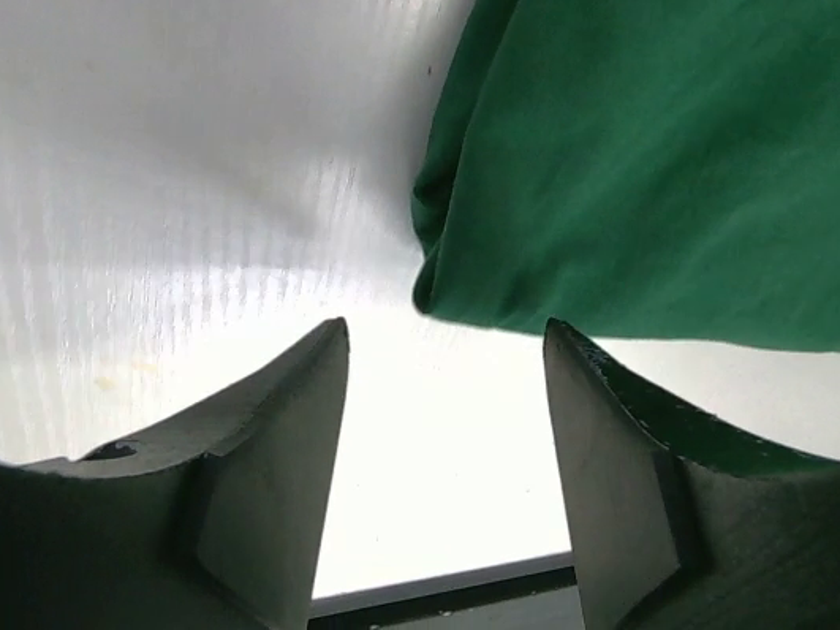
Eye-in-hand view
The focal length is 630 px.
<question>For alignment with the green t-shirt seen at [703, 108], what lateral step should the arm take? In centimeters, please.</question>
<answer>right by 7.1 centimetres</answer>
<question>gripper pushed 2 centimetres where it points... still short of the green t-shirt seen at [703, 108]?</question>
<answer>yes</answer>
